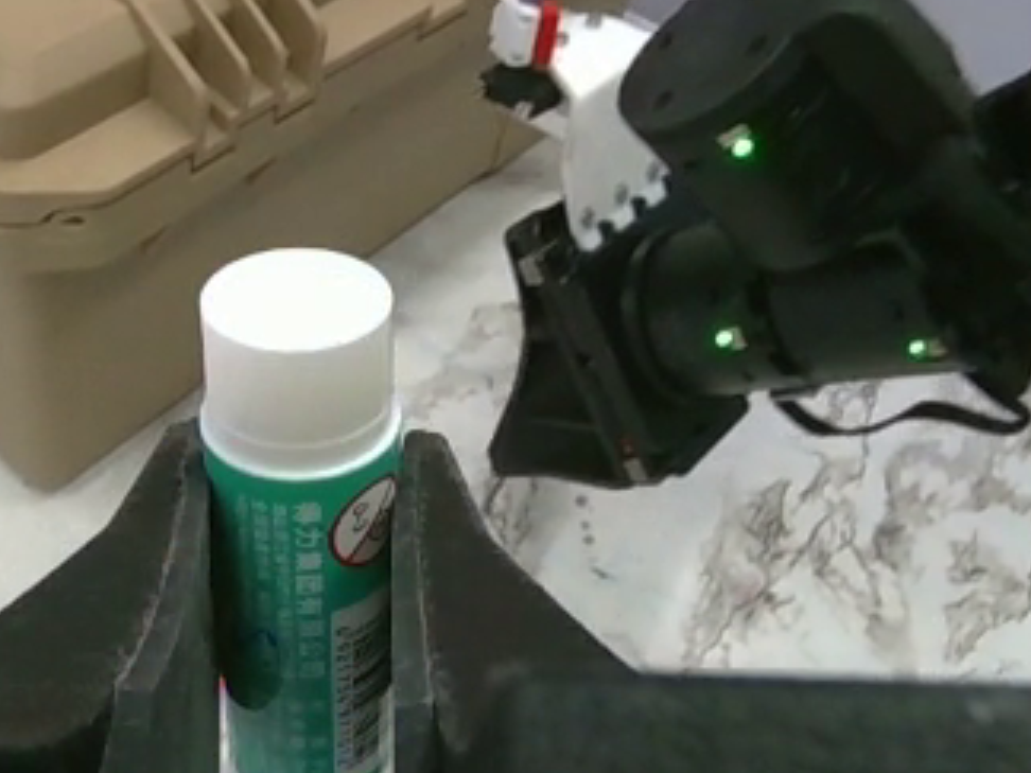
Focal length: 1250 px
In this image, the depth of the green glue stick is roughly 111 millimeters.
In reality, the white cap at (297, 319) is 17 millimeters wide.
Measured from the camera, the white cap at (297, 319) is 111 millimeters away.
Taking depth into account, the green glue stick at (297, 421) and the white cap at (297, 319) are 9 millimeters apart.
